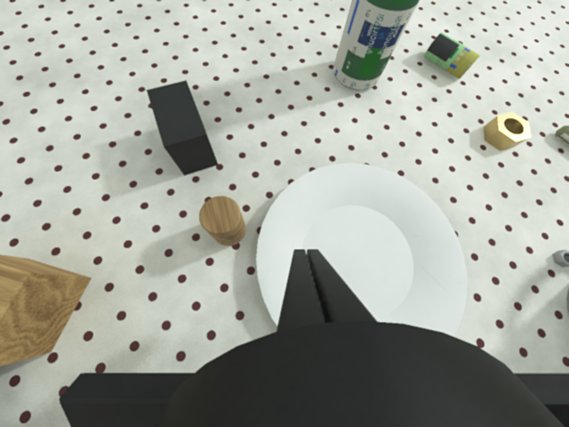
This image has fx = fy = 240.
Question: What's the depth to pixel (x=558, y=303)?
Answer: 19.9 cm or so.

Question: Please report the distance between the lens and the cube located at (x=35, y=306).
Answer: 14.3 cm or so.

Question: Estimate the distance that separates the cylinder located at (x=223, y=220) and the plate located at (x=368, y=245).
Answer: Somewhere around 12.2 cm.

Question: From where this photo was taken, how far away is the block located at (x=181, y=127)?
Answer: Approximately 17.9 cm.

